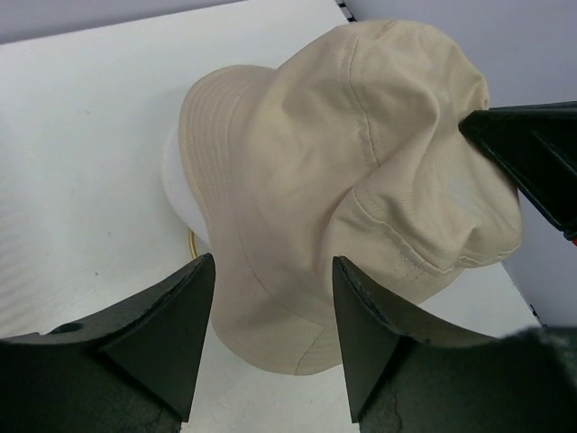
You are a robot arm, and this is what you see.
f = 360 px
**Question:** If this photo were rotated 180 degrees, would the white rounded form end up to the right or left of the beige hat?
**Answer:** right

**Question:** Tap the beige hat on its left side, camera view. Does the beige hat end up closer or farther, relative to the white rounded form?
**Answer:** farther

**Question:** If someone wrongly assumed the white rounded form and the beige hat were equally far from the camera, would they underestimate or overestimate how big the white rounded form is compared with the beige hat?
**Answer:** underestimate

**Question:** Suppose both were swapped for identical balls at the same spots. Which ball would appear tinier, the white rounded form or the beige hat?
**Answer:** the white rounded form

